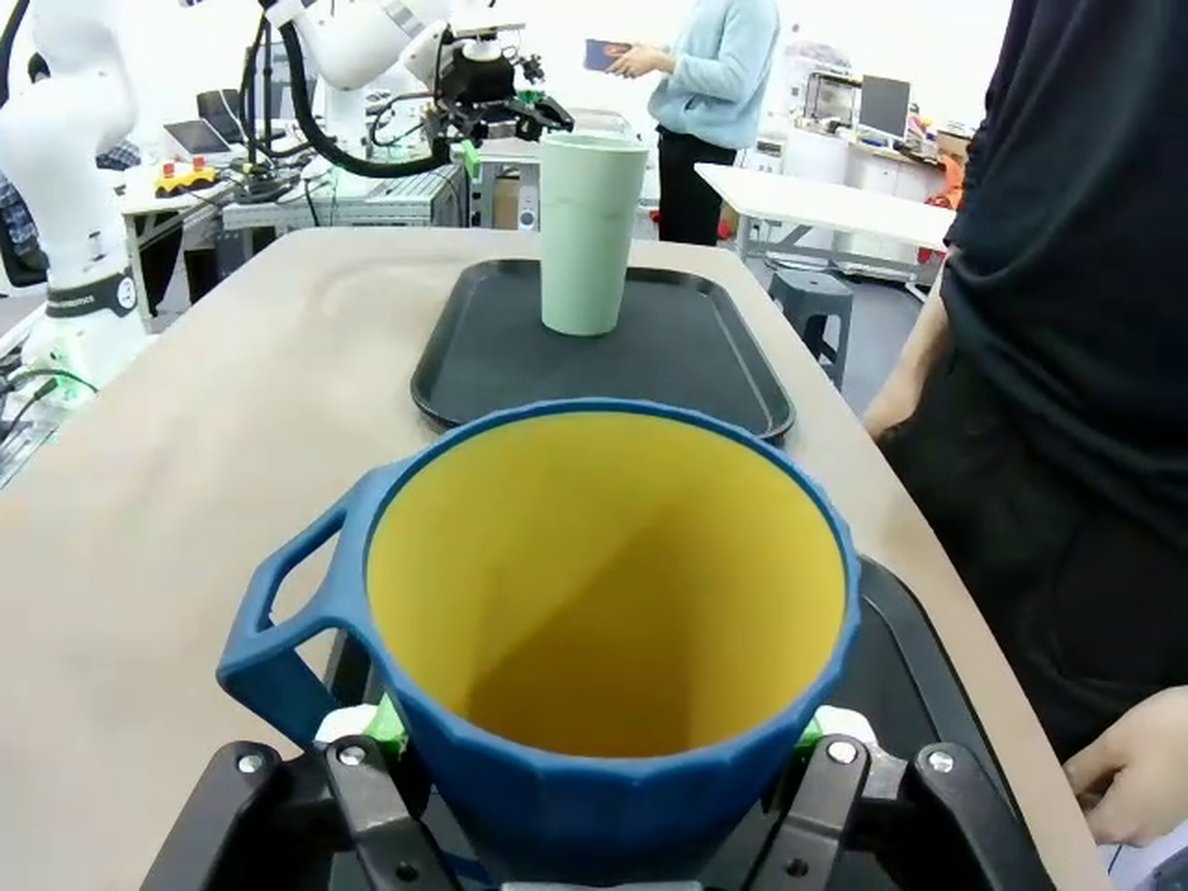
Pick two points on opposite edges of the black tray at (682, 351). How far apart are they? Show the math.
True size ≈ 27.0 cm
Edge pixels: (429, 340), (763, 356)
Apparent size = √((763 − 429)² + (356 − 340)²) = 334 px
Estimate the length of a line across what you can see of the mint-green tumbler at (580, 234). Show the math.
True size ≈ 7.0 cm
Edge pixels: (543, 232), (630, 237)
Apparent size = √((630 − 543)² + (237 − 232)²) = 87 px
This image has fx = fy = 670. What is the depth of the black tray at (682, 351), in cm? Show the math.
Distance from the camera = focal length × true size / apparent size = 670 × 27.0 / 334 = 54.2 cm
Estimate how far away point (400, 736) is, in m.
0.100
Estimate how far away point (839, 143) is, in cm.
346.9
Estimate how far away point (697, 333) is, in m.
0.587
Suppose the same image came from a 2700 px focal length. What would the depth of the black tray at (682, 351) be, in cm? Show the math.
Distance from the camera = focal length × true size / apparent size = 2700 × 27.0 / 334 = 218.3 cm
